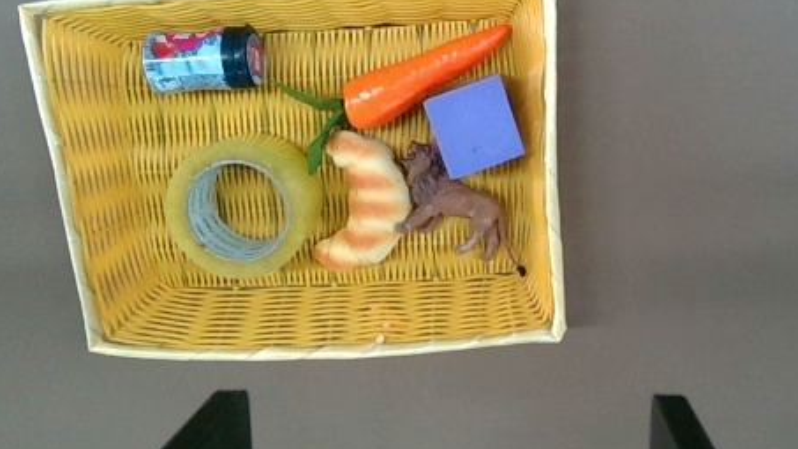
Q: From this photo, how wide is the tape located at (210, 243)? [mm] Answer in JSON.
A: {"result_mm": 119}
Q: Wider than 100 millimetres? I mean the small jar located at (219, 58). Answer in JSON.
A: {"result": false}
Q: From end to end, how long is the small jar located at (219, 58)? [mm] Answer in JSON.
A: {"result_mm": 86}
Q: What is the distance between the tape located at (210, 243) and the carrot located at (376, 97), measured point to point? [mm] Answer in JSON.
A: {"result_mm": 179}
